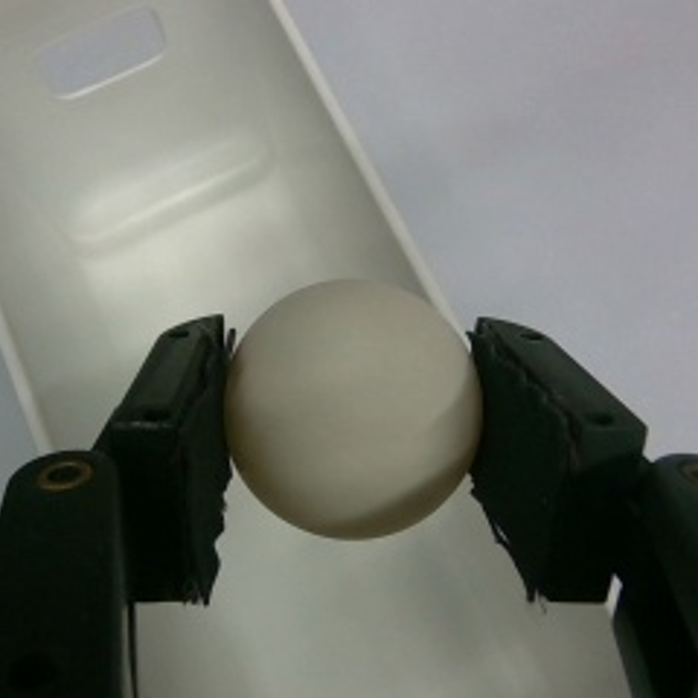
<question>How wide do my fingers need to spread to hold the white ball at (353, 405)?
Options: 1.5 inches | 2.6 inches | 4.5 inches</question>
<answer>1.5 inches</answer>
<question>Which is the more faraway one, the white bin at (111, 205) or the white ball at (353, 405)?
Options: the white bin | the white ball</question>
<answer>the white bin</answer>
